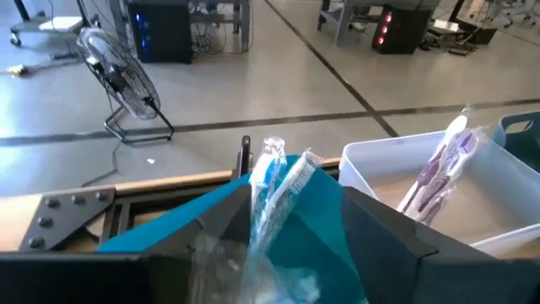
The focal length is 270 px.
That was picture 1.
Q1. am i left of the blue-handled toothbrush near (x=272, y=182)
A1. No.

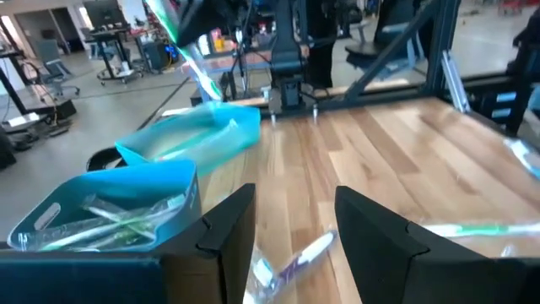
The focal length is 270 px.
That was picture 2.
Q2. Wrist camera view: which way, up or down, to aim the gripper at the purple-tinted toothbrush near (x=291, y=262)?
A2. down

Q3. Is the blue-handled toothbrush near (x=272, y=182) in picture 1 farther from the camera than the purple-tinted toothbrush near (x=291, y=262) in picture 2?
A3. No.

